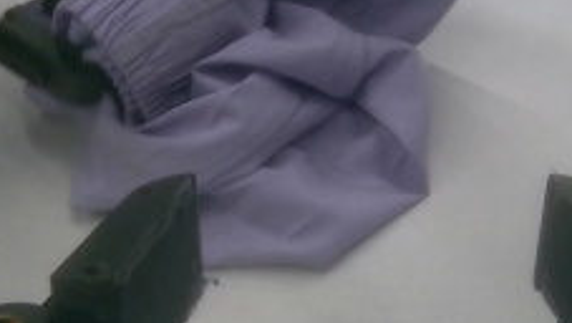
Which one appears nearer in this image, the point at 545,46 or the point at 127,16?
the point at 127,16

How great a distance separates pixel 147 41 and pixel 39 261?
8.7cm

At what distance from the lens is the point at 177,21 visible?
0.20 metres

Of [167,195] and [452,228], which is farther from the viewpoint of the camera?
[452,228]

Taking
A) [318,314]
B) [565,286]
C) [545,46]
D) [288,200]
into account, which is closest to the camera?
[565,286]

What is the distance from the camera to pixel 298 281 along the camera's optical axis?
177 millimetres

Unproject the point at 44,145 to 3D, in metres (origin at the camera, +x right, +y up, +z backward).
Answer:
(-0.106, 0.007, -0.248)

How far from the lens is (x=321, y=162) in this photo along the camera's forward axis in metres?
0.20

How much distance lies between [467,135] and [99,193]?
0.14 meters

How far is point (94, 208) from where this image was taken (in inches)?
8.25

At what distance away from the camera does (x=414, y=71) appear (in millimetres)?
207

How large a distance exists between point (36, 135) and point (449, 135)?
7.13 inches

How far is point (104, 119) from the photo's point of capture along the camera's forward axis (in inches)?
8.27

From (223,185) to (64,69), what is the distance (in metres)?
0.07

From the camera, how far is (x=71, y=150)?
0.24 m

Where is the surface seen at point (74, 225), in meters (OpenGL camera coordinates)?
(-0.079, -0.024, -0.209)

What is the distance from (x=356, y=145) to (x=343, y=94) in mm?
20

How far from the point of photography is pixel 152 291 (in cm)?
7.6

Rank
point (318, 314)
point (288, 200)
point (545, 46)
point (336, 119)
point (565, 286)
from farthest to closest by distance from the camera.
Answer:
1. point (545, 46)
2. point (336, 119)
3. point (288, 200)
4. point (318, 314)
5. point (565, 286)

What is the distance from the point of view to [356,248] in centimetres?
18.3

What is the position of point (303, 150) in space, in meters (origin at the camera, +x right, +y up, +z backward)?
(0.007, 0.004, -0.209)

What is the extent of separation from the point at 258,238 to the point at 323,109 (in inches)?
2.19

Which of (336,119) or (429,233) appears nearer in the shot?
(429,233)
